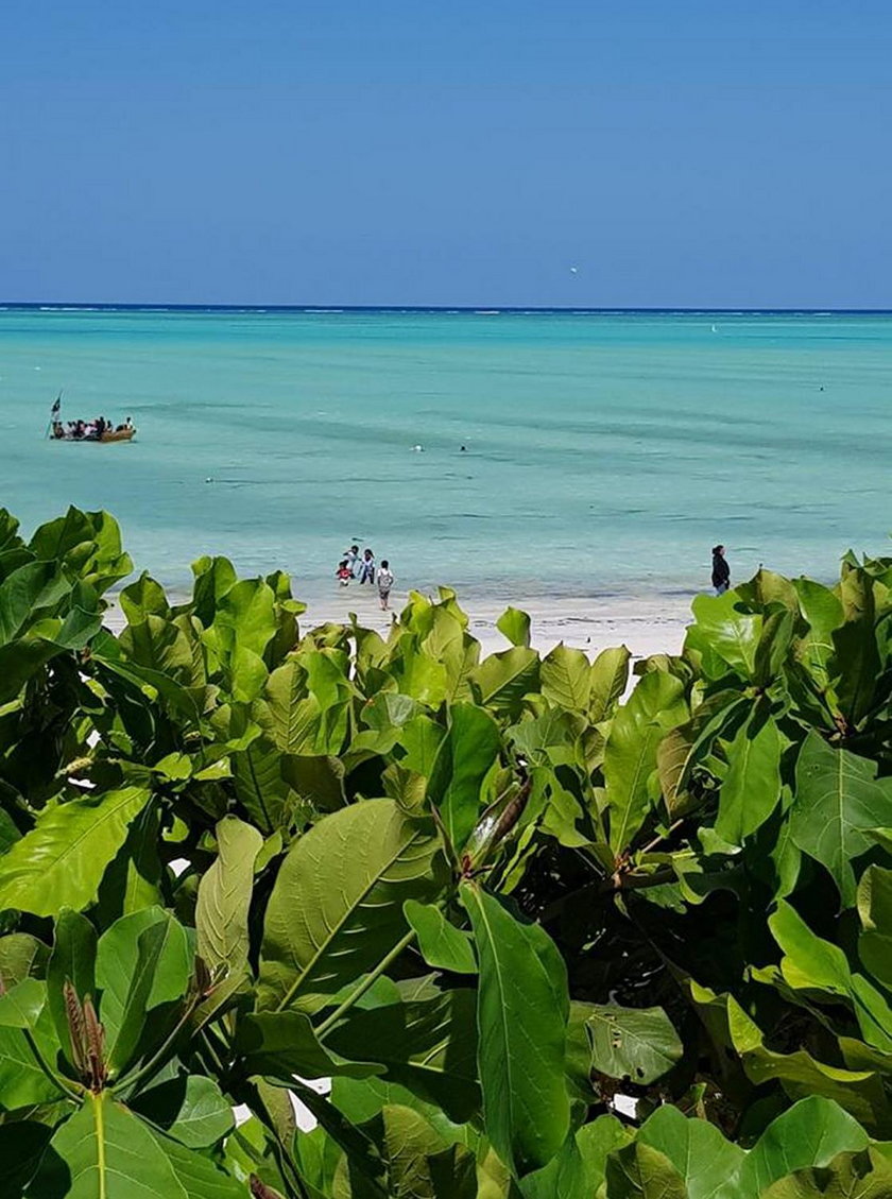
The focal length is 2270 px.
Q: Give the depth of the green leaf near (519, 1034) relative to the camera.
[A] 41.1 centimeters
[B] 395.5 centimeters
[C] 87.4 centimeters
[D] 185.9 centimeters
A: [D]
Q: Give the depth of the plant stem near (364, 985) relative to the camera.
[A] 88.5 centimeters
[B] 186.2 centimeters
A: [B]
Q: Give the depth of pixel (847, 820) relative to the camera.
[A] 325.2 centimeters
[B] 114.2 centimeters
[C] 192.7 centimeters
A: [C]
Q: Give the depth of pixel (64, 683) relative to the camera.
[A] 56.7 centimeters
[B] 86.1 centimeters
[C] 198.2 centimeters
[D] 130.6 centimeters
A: [C]
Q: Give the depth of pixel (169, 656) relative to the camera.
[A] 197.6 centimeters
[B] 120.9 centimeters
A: [A]
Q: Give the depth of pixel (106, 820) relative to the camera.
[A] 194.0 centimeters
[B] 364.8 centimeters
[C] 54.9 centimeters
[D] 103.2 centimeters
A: [A]
